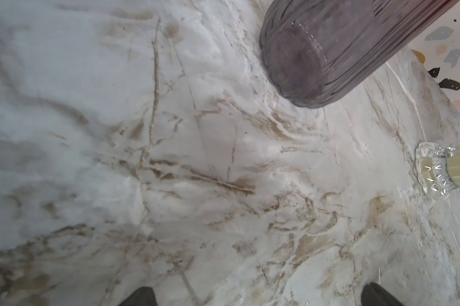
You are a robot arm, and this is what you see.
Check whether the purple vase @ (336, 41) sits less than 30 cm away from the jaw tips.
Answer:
Yes
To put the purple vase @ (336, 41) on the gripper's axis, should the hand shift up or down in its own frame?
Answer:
Up
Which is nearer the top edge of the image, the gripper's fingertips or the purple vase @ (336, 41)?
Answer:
The purple vase @ (336, 41)
